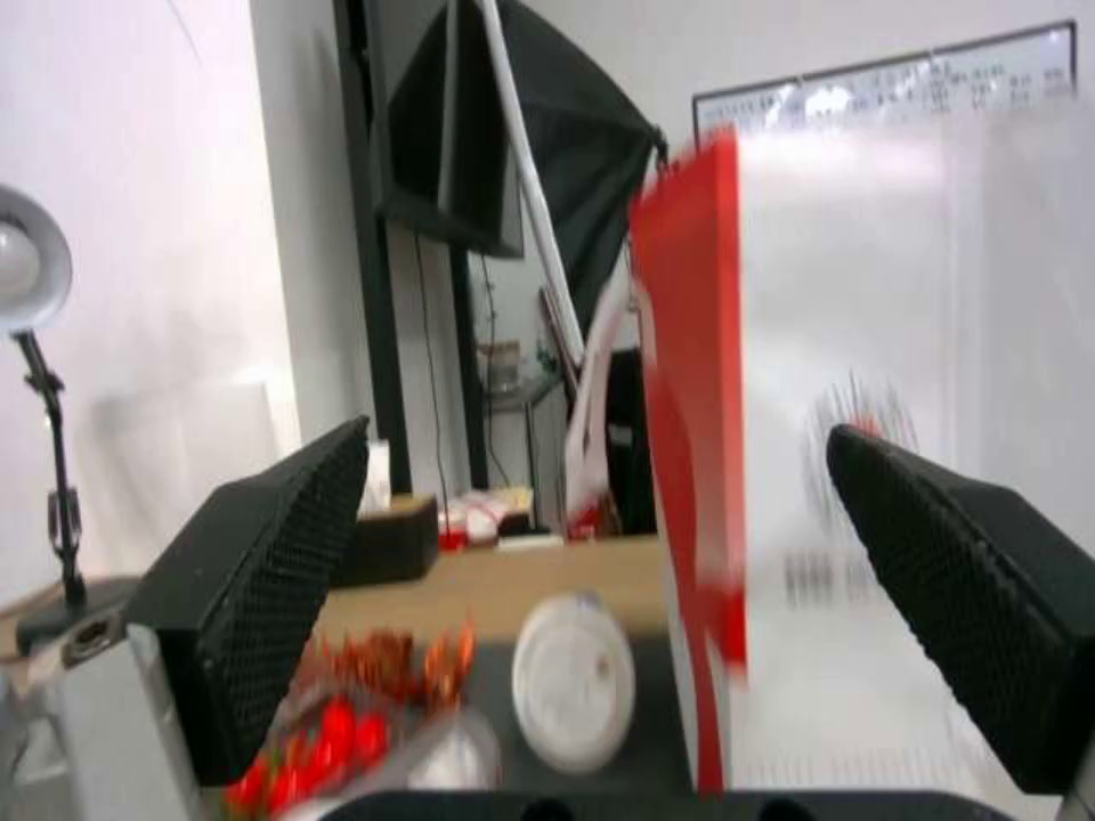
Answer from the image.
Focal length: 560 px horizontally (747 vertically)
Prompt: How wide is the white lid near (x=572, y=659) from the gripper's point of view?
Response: 8.8 cm wide.

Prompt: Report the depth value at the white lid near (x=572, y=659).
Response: Around 39.8 cm.

